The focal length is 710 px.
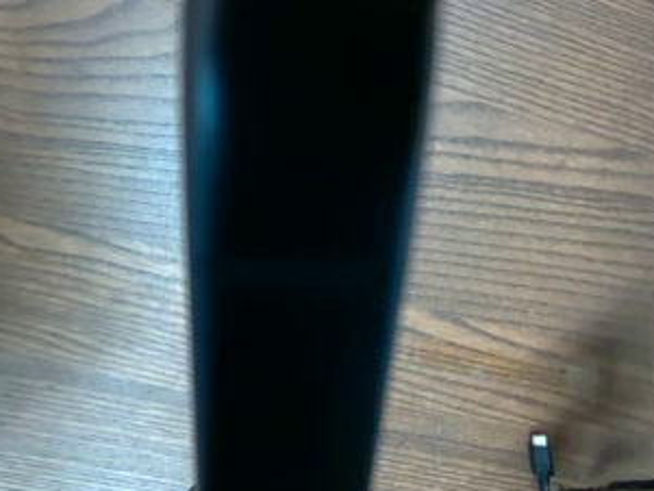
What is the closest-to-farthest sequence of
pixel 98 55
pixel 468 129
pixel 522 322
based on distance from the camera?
1. pixel 98 55
2. pixel 468 129
3. pixel 522 322

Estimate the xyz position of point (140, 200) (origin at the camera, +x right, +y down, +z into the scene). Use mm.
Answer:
(-95, -23, 352)

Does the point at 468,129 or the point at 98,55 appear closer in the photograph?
the point at 98,55

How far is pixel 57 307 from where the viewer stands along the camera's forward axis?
344 millimetres

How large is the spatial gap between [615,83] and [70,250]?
0.322 meters

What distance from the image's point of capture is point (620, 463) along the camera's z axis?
0.473 meters

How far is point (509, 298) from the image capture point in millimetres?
430

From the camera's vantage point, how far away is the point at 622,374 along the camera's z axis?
0.464 metres

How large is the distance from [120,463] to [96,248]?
11.7cm

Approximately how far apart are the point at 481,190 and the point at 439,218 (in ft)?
0.096

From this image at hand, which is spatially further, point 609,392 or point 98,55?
point 609,392

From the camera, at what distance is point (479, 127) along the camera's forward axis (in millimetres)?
409

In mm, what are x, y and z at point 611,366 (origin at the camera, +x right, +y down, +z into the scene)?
(174, 75, 460)

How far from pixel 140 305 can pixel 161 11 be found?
148 millimetres

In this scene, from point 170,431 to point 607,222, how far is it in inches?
11.18

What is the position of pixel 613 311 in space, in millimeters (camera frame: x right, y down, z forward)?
(173, 41, 455)

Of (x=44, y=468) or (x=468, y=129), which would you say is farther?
(x=468, y=129)

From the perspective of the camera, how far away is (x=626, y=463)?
47.5 centimetres

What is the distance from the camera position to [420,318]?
1.353 feet

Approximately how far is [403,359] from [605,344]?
0.134m

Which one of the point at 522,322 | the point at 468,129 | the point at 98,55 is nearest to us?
the point at 98,55

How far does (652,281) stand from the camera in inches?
18.18

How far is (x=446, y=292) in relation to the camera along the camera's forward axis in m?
0.416
